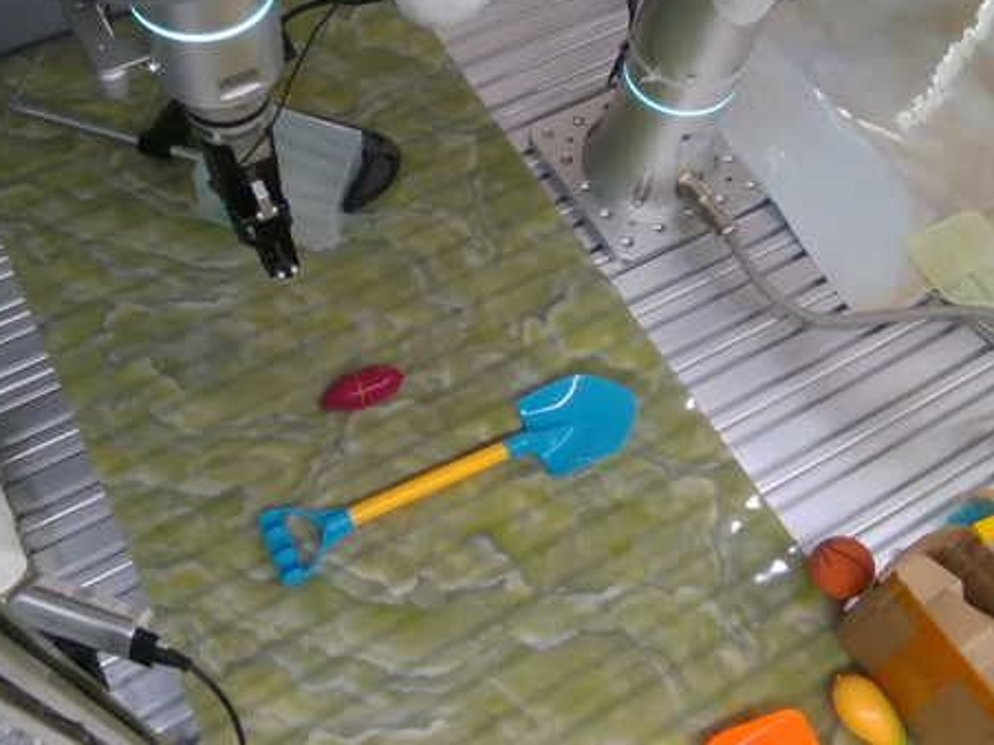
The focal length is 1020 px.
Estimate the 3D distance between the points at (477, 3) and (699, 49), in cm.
41.8
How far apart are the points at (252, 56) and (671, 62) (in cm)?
49.1
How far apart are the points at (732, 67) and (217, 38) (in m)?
0.574
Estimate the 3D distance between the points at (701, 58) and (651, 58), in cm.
5.5
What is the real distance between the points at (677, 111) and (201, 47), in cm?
57.4
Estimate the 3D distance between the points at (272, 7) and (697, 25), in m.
0.456
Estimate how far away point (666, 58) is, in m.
1.026
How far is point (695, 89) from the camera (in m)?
1.046
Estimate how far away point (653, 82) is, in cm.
106.1
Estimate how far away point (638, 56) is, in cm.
106.1
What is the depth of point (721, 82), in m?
1.046
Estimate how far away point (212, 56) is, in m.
0.694
